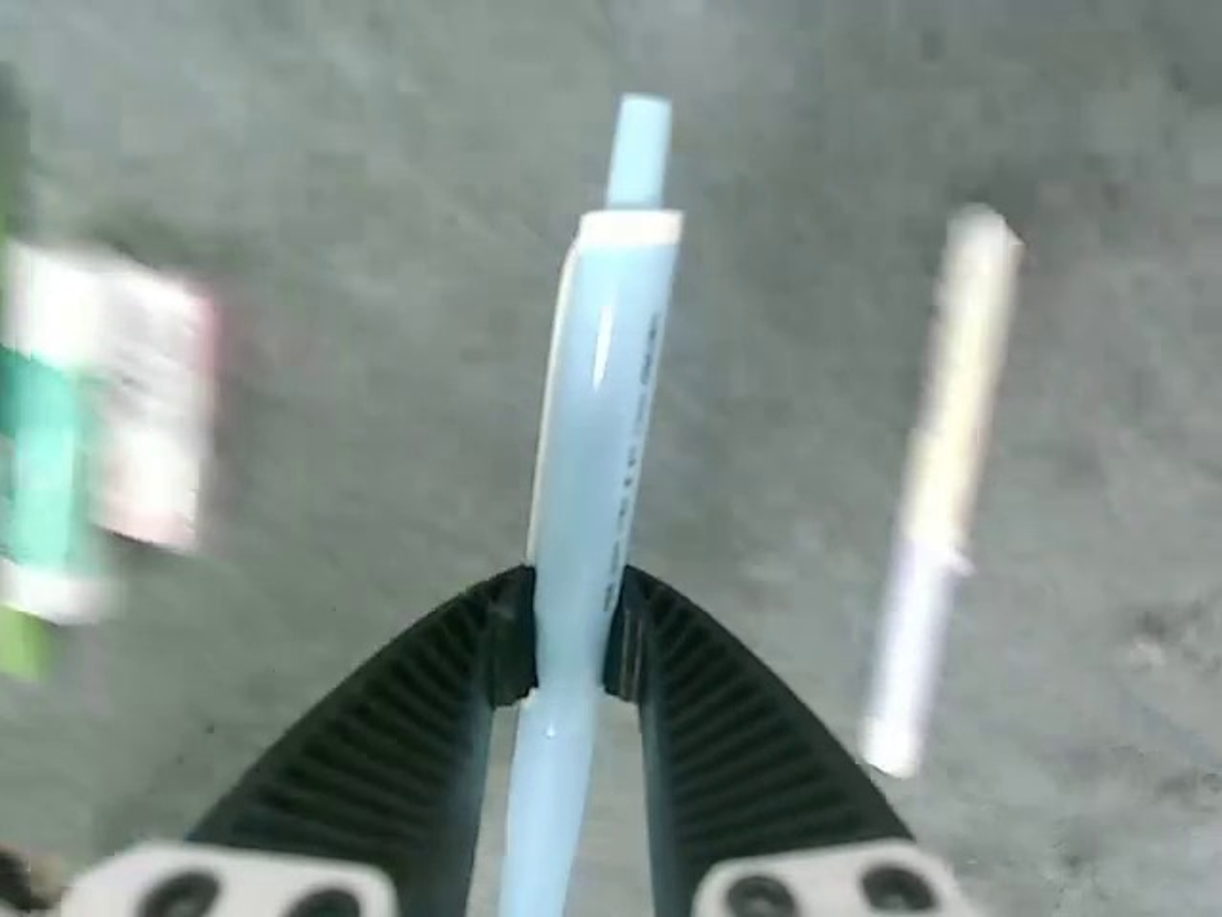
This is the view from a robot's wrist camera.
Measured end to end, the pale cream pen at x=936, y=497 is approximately 14.9 centimetres.
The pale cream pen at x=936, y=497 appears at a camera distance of 20.8 centimetres.
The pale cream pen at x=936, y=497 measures 1.8 centimetres across.
